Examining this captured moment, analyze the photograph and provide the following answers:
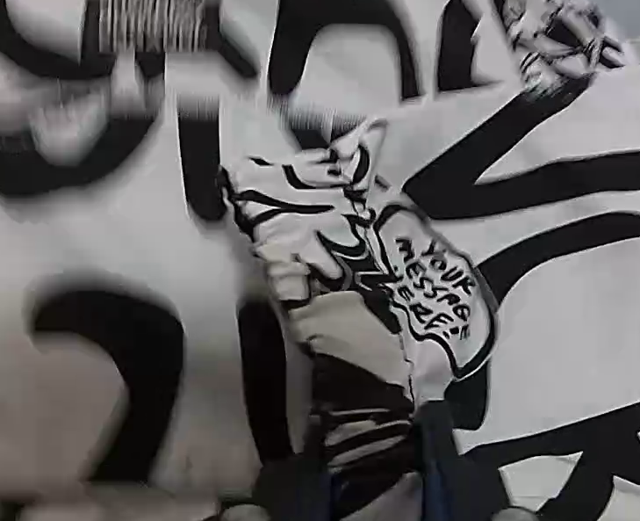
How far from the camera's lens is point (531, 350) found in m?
0.14

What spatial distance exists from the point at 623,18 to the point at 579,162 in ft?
0.56

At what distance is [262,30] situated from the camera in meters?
0.17

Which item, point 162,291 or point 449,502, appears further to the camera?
point 162,291

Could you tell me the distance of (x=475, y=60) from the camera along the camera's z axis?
0.19m

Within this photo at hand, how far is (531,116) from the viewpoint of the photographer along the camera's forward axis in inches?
6.60

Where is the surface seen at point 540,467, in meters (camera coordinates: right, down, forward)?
(0.060, 0.057, 0.131)

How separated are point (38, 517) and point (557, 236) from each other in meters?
0.16

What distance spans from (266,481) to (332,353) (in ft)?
0.11

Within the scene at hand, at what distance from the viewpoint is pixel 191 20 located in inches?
6.29

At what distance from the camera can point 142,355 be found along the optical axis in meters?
0.13

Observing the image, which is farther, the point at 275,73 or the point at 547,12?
the point at 547,12

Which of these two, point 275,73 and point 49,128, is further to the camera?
point 275,73

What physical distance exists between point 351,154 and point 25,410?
108 mm

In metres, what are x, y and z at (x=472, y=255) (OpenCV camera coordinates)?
(0.044, -0.002, 0.151)

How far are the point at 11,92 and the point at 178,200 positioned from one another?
6.4 centimetres

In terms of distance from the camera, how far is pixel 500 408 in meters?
0.14

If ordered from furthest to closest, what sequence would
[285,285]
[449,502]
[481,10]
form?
[481,10]
[285,285]
[449,502]

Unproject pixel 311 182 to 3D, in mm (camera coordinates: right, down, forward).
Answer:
(-2, -20, 137)

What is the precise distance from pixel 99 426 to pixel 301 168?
82 millimetres

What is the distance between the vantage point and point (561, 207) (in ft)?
0.51

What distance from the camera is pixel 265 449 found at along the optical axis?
0.416 ft

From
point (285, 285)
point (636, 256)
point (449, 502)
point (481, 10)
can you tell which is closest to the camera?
point (449, 502)
